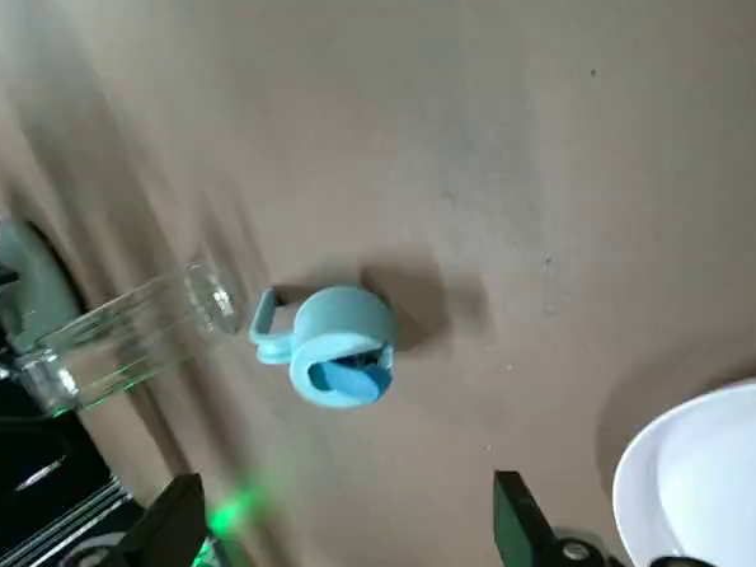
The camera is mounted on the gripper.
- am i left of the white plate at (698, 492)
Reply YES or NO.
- YES
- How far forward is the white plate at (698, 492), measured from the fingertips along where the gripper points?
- Along where the gripper points, the separation between its tips and the white plate at (698, 492) is 69 mm.
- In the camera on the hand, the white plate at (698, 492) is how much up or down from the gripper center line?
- The up/down move of the end effector in its own frame that lines it up with the white plate at (698, 492) is 41 mm down.
